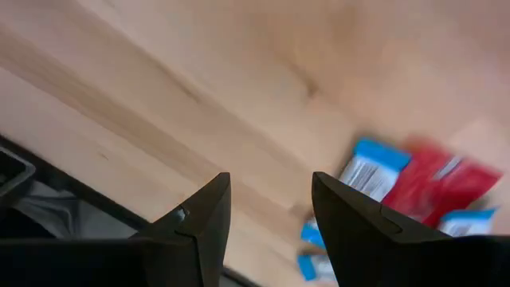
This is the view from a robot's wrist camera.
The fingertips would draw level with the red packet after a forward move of 51 millimetres.
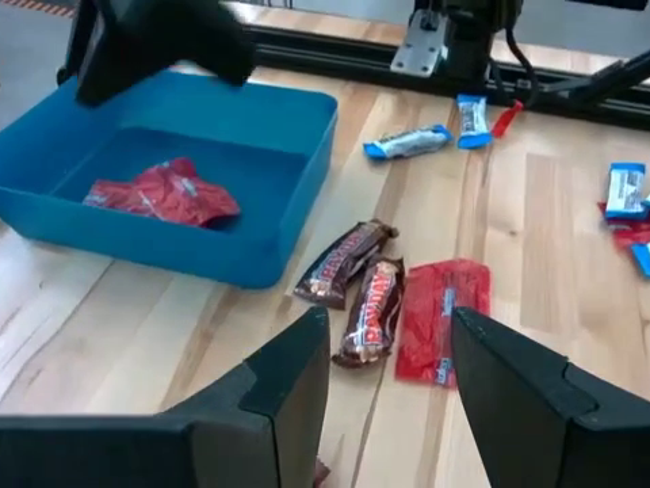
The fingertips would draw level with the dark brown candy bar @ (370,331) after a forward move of 157 millimetres.
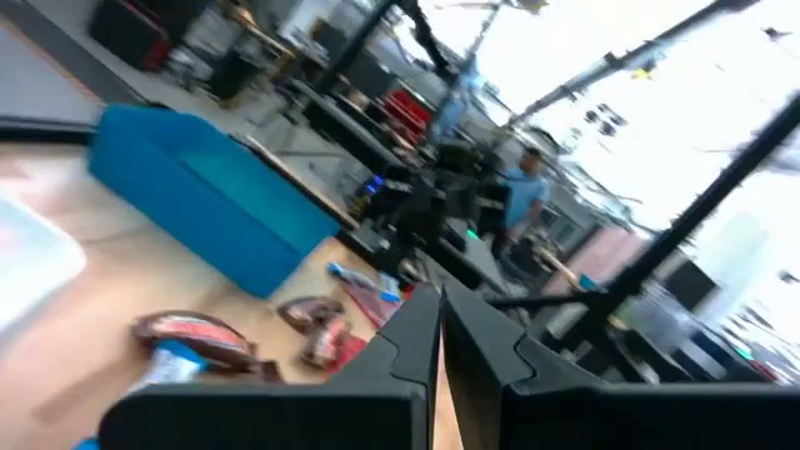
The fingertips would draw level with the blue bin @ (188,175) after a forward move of 293 millimetres.
